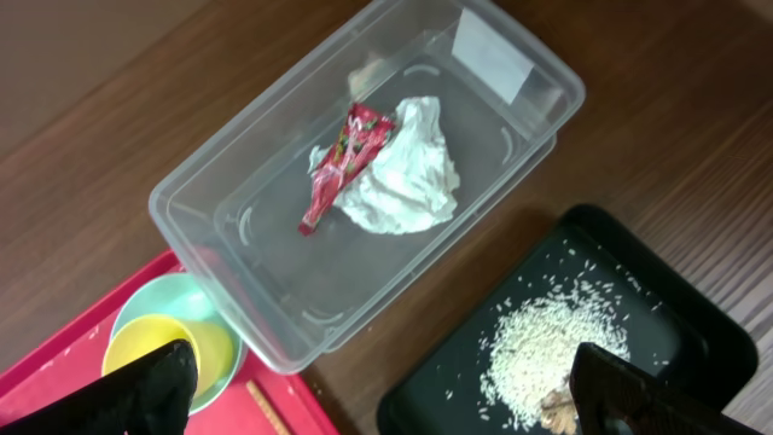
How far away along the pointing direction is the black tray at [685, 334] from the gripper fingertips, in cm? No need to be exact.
Approximately 21 centimeters.
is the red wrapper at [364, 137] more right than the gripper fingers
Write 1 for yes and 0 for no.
0
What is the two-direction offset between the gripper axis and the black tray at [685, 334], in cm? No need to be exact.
To line the gripper up with the black tray at [685, 334] in its own frame, it should move 27 centimeters to the right and 17 centimeters down.
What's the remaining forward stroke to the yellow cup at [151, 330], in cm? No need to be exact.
Approx. 19 centimeters.
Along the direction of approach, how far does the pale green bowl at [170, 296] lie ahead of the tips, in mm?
232 millimeters.
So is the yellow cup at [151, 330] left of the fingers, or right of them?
left
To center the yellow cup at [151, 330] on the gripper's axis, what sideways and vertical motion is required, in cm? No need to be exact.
To line the gripper up with the yellow cup at [151, 330] in its own frame, it should move 20 centimeters to the left and 15 centimeters down.
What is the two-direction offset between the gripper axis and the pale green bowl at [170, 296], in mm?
Shift 203 millimeters to the left and 151 millimeters down.
